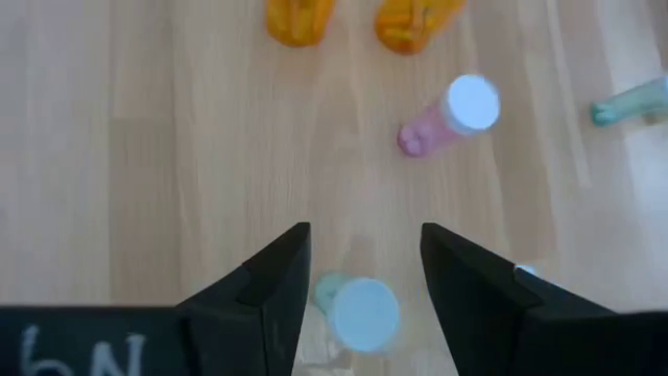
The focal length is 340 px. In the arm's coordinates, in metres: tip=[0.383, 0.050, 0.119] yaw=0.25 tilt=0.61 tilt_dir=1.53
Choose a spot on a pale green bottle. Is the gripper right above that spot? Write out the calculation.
Pale green bottle: at (355, 311)
Where the gripper would land: (323, 251)
Error right in the image ≈ 0.000 m
Error up in the image ≈ -0.023 m
Image right, in the arm's axes = (cos(yaw), sin(yaw)) = (cos(0.25), sin(0.25)) = (0.969, 0.247)
Image up, in the arm's axes = (-sin(yaw), cos(yaw)) = (-0.247, 0.969)
Move = error right × image right + error up × image up = 0.000 × (0.969, 0.247) + (-0.023) × (-0.247, 0.969) = (0.006, -0.022) m
New position = tip + move = (0.383, 0.050) + (0.006, -0.022) = (0.389, 0.028) m
Length of the move = √(0.006² + (-0.022)²) = 0.023 m
Lined up (within 0.02 m)? 0.023 ≥ 0.02, so no
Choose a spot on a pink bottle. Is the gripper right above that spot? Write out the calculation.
Pink bottle: at (449, 118)
Where the gripper would land: (323, 251)
Error right in the image ≈ 0.047 m
Error up in the image ≈ 0.058 m
Image right, in the arm's axes = (cos(yaw), sin(yaw)) = (cos(0.25), sin(0.25)) = (0.969, 0.247)
Image up, in the arm's axes = (-sin(yaw), cos(yaw)) = (-0.247, 0.969)
Move = error right × image right + error up × image up = 0.047 × (0.969, 0.247) + 0.058 × (-0.247, 0.969) = (0.031, 0.068) m
New position = tip + move = (0.383, 0.050) + (0.031, 0.068) = (0.414, 0.118) m
Length of the move = √(0.031² + 0.068²) = 0.075 m
Lined up (within 0.02 m)? 0.075 ≥ 0.02, so no
